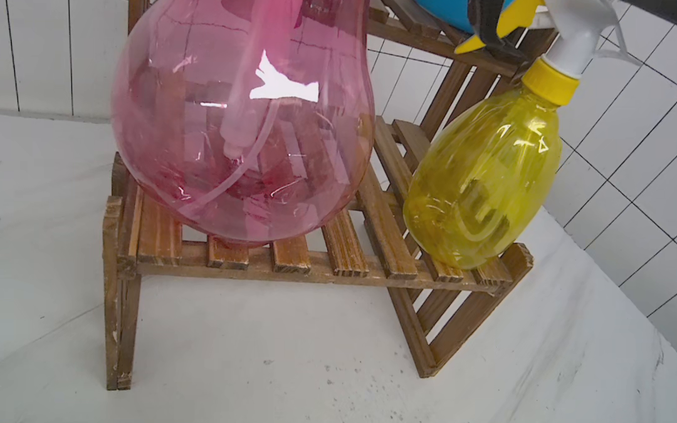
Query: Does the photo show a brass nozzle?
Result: no
Query: How far off is the spot at (395,320) from whoever took this picture?
Result: 46.6 centimetres
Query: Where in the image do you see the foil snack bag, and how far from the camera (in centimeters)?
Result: not in frame
Query: Next: depth of the spot at (498,388) minus depth of the spot at (139,355).
Result: 13.0 centimetres
